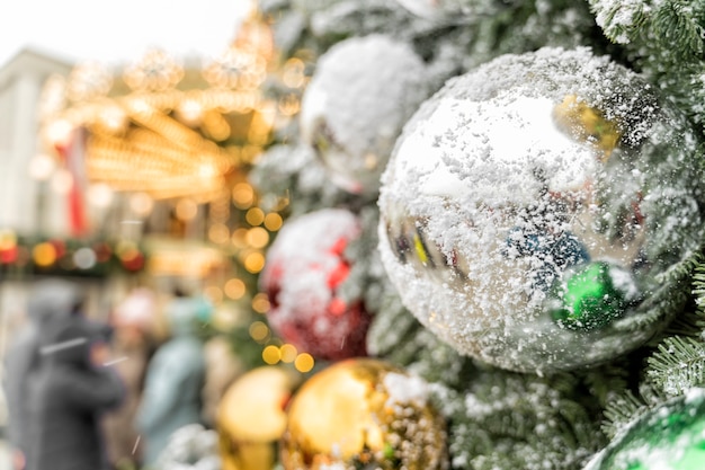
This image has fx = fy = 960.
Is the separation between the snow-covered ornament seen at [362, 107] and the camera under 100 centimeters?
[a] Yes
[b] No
a
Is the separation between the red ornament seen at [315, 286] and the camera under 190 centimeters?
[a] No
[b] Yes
b
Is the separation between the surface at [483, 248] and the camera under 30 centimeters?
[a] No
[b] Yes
a
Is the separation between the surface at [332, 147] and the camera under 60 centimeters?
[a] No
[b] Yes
a
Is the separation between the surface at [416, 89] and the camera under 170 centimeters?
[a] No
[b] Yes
b
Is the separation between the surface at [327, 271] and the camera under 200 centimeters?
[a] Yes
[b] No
a
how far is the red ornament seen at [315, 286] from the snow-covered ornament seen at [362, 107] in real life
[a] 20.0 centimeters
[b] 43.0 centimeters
a
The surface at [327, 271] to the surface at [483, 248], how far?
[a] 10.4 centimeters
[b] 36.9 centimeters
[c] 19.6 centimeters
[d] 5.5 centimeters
b
